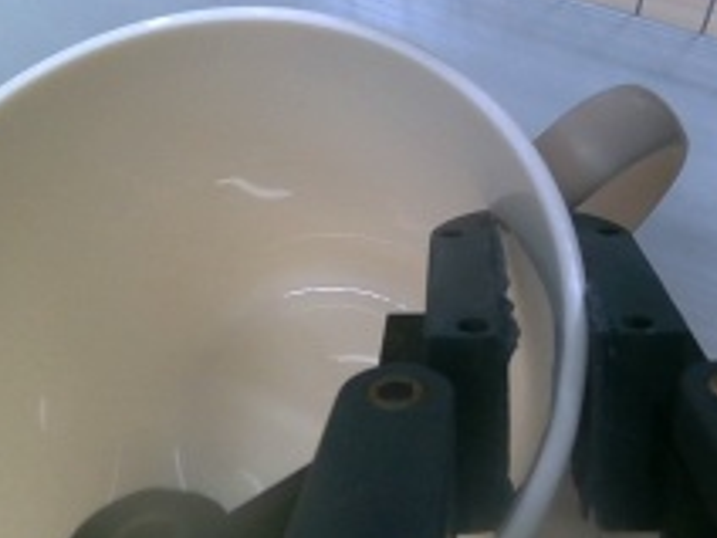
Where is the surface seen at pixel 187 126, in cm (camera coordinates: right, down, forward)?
(-3.2, -2.7, 14.4)

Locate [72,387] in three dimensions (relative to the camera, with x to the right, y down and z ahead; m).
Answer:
(-0.055, 0.023, 0.153)

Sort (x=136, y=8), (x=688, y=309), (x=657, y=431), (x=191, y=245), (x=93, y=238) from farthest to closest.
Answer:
(x=136, y=8) → (x=688, y=309) → (x=191, y=245) → (x=93, y=238) → (x=657, y=431)

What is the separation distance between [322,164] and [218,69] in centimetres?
3.4

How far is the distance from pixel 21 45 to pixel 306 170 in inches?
7.08

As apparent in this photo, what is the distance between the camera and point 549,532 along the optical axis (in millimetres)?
183

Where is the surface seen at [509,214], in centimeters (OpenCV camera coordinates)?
(2.3, -0.8, 11.1)

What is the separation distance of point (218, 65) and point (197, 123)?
1.6 centimetres

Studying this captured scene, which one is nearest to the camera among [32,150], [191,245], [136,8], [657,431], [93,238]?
[657,431]

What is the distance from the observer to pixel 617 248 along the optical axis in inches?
3.59

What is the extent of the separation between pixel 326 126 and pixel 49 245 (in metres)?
0.05

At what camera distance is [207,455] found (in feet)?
0.58

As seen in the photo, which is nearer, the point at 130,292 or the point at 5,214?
the point at 5,214

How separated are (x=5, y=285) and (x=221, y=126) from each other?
4.7 cm

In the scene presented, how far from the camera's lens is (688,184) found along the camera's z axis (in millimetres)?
216

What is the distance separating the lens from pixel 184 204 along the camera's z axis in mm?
163

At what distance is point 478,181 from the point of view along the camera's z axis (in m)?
0.12

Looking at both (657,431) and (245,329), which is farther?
(245,329)

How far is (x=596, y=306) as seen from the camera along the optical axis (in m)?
0.08

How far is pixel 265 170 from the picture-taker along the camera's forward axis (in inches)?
6.40

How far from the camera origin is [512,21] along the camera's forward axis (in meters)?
0.27

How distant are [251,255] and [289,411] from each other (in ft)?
0.12
